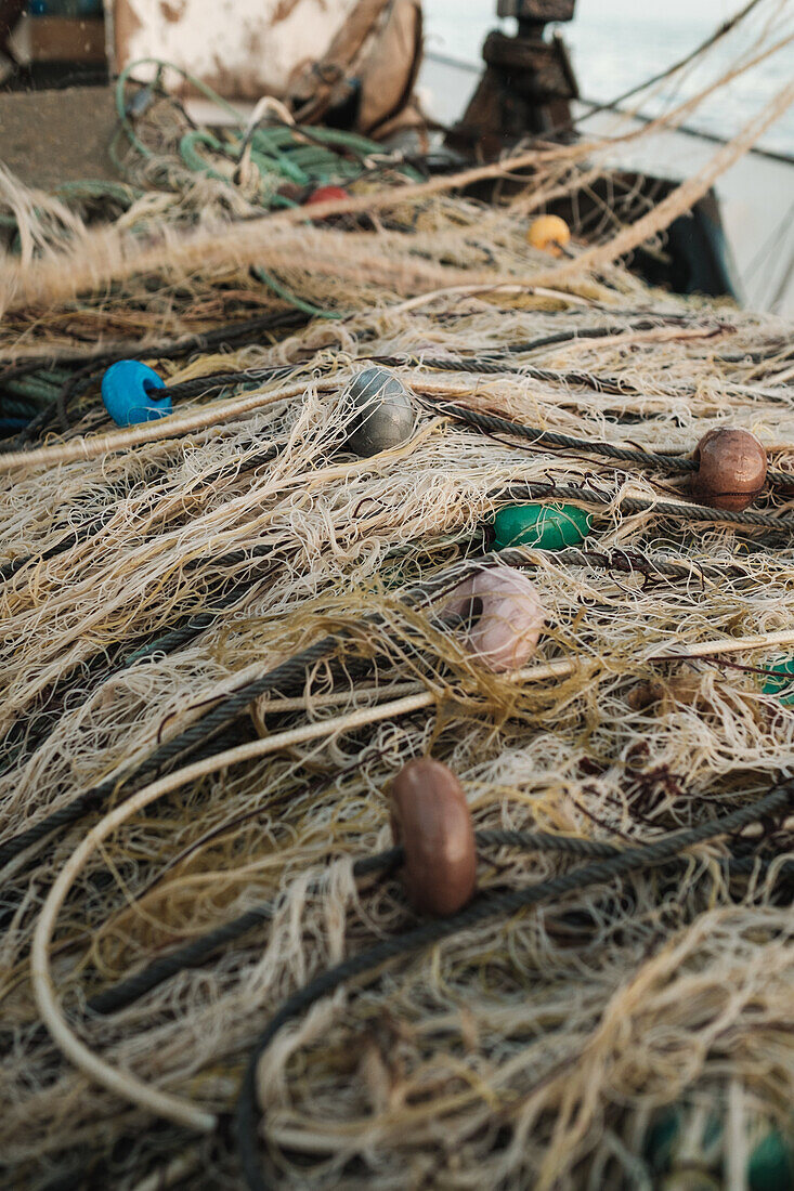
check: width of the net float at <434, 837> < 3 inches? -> yes
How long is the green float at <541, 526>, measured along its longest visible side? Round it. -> 3 inches
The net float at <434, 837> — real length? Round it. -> 4 inches
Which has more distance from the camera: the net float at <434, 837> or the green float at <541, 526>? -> the green float
